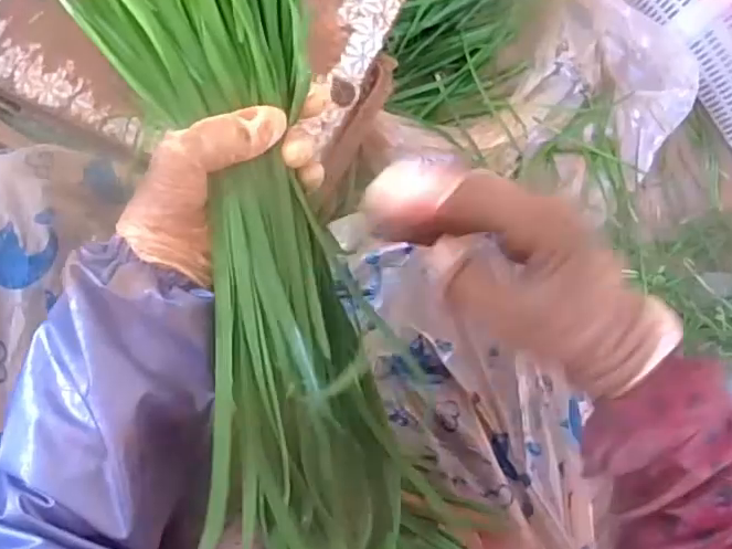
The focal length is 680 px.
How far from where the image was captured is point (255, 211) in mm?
339

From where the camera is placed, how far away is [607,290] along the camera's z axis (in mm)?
316

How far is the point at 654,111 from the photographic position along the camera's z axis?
3.266ft

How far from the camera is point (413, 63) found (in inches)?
37.75

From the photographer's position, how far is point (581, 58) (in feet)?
3.189

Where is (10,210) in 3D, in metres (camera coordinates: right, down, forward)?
(-0.236, -0.041, 0.406)

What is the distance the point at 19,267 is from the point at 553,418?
39.0cm

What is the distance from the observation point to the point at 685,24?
3.206ft

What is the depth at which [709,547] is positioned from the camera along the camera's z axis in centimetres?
31.4

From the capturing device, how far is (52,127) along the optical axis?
0.653 meters

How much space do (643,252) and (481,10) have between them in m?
0.444

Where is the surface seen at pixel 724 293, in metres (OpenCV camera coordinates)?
(0.580, 0.039, 0.978)

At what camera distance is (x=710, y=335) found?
981mm

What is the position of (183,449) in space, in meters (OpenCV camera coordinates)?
(-0.096, 0.096, 0.348)
